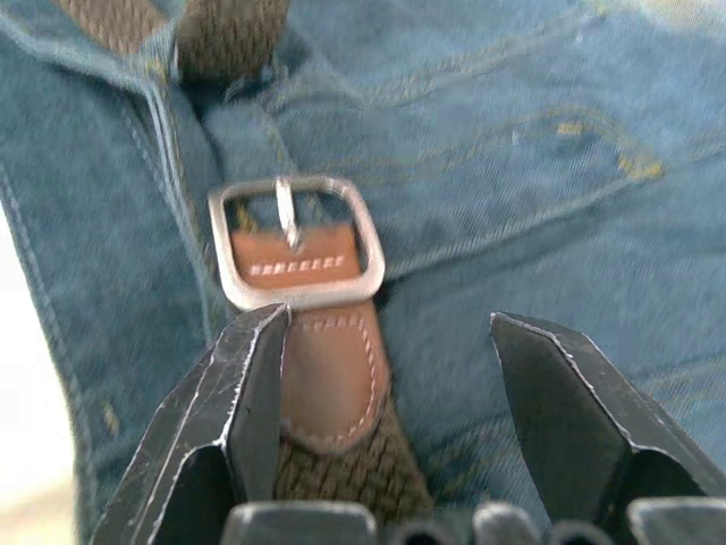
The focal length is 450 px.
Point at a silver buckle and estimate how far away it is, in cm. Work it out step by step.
Location: (342, 292)
Edge pixels: (217, 254), (375, 232)
Apparent size = sqrt((375 - 217)**2 + (254 - 232)**2) = 160 px
Physical size ~ 4.2 cm
Depth = focal length * physical size / apparent size = 450 * 4.2 / 160 = 11.8 cm
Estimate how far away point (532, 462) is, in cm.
8.3
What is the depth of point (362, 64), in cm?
16.6
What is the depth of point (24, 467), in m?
0.090
